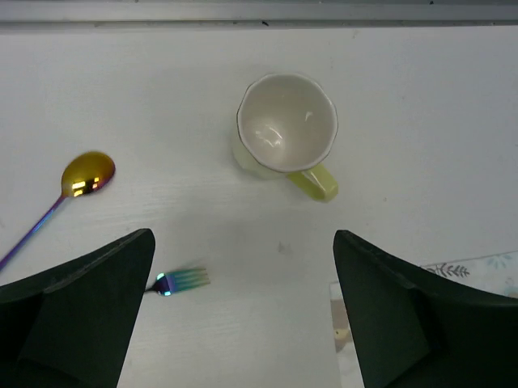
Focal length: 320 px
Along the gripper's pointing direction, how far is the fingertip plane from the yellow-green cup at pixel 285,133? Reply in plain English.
Looking down the gripper's axis, the fingertips are behind the yellow-green cup at pixel 285,133 by 14.6cm.

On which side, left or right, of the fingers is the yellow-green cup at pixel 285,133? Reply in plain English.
Measured against the claw, the yellow-green cup at pixel 285,133 lies right.

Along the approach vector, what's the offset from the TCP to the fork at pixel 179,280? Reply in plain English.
Ignoring sideways offset, the fork at pixel 179,280 is ahead of the fingertips along the tool axis by 6.6cm.

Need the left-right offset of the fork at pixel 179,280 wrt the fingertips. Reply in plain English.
For the fingers to line up with the fork at pixel 179,280, the hand should shift 7.7cm left.

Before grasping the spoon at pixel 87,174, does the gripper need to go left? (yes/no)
yes

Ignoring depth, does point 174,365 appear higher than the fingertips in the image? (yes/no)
No.

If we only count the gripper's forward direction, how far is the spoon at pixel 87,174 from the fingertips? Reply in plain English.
To be level with the spoon at pixel 87,174, the gripper must still advance 14.1cm.

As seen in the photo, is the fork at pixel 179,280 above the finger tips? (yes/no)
No.

